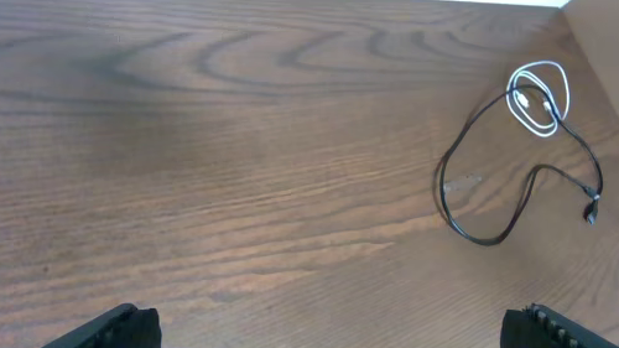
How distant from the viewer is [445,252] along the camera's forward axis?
475 mm

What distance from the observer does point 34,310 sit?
30.6 cm

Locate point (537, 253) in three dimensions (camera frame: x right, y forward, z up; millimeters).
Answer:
(319, 538, -111)

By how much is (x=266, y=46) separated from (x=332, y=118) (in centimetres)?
11.5

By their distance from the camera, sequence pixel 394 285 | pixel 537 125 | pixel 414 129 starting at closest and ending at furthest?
pixel 394 285
pixel 414 129
pixel 537 125

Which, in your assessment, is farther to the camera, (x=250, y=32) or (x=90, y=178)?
(x=250, y=32)

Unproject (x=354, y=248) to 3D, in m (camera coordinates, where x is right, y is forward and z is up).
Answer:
(0.049, 0.429, -0.080)

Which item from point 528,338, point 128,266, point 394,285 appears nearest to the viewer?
point 528,338

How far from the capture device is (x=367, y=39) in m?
0.559

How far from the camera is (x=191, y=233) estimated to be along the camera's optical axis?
1.214 ft

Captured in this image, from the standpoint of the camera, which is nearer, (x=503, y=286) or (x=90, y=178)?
(x=90, y=178)

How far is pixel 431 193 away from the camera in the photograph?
0.501m

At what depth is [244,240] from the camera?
38.6cm

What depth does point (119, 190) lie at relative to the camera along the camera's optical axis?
36.1 cm

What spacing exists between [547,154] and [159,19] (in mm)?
595

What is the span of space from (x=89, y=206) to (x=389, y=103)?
36.3cm

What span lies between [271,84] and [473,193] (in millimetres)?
300

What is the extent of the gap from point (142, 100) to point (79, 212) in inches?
4.76

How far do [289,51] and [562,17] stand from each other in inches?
26.89

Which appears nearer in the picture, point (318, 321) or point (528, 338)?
point (528, 338)

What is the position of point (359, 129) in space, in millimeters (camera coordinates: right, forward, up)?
(62, 494, 54)

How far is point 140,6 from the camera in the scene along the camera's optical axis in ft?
1.435

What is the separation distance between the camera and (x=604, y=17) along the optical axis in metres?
0.772
